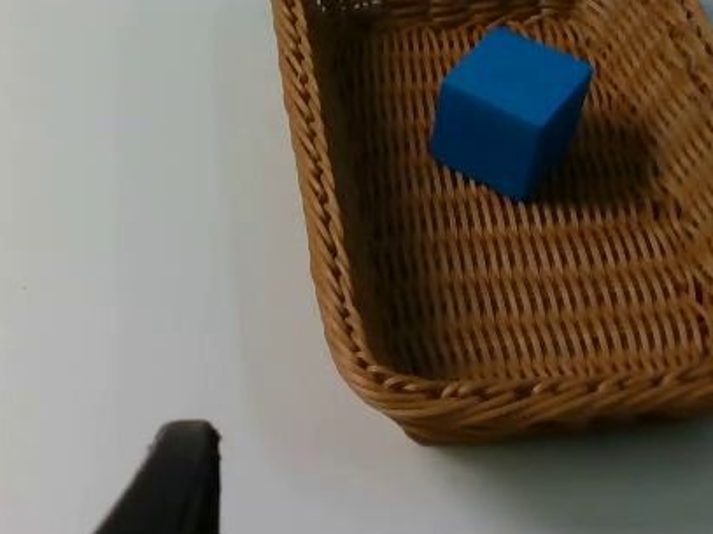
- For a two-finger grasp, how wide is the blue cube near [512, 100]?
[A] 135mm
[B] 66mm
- B
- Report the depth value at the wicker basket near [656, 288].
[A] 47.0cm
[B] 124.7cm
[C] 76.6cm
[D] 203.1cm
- A
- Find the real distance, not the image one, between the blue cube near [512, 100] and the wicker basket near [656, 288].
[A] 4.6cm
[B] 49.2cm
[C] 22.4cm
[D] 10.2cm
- D
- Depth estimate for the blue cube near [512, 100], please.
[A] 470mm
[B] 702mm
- A
